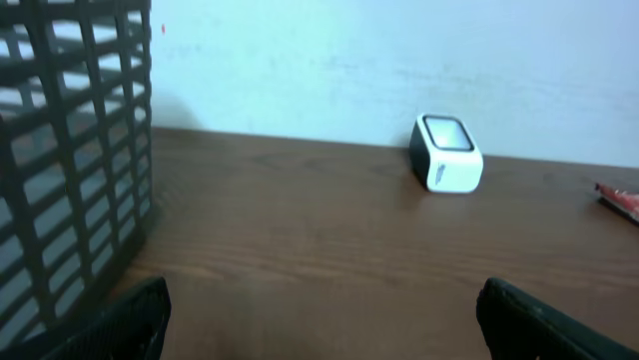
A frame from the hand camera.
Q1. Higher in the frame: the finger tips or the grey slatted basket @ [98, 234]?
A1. the grey slatted basket @ [98, 234]

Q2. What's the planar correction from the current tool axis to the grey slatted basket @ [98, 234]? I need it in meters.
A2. left by 0.169 and down by 0.072

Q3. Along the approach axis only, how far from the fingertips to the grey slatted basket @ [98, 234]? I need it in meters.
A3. 0.130

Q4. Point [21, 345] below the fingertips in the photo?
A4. yes

